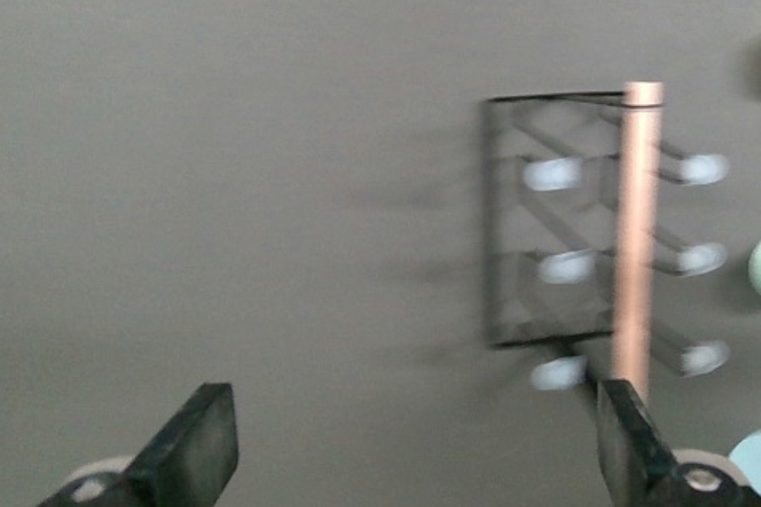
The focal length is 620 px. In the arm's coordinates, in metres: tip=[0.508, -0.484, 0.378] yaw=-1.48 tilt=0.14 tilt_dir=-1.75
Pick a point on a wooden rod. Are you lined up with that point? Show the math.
Wooden rod: pixel (642, 98)
Spot straight below the gripper: (386, 203)
Error right in the image: about 0.155 m
Error up in the image: about 0.086 m
Image right, in the arm's axes = (cos(yaw), sin(yaw)) = (cos(-1.48), sin(-1.48)) = (0.091, -0.996)
Image up, in the arm's axes = (-sin(yaw), cos(yaw)) = (0.996, 0.091)
Move = error right * image right + error up * image up = 0.155 * (0.091, -0.996) + 0.086 * (0.996, 0.091) = (0.100, -0.147) m
New position = tip + move = (0.508, -0.484) + (0.100, -0.147) = (0.608, -0.631) m
Length of the move = sqrt(0.100^2 + (-0.147)^2) = 0.178 m
Lined up (within 0.02 m)? 0.178 >= 0.02, so no
